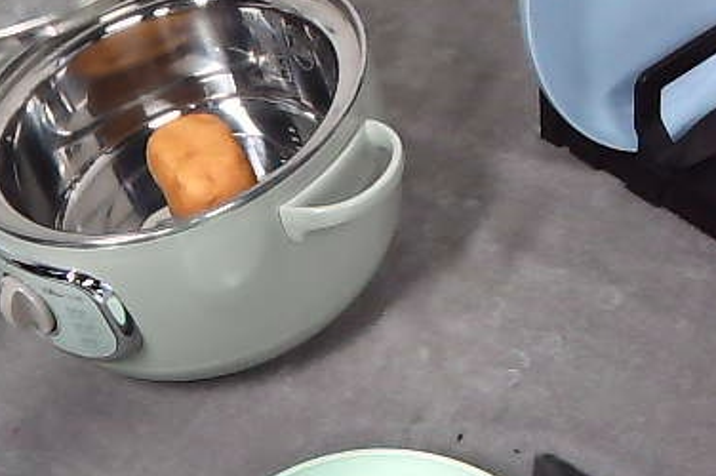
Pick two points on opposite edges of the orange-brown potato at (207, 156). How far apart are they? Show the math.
True size ≈ 5.3 cm
Endpoints: (156, 182), (236, 142)
Size in the image = sqrt((236 - 156)^2 + (182 - 142)^2) = 89 px
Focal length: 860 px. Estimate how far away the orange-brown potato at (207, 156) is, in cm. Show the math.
Distance from the camera = focal length * true size / size in the image = 860 * 5.3 / 89 = 51.2 cm
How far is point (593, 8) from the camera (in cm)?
49.1
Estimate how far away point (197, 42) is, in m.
0.546
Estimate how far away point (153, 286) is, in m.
0.424
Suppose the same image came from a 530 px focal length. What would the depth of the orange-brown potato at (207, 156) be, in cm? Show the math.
Distance from the camera = focal length * true size / size in the image = 530 * 5.3 / 89 = 31.6 cm
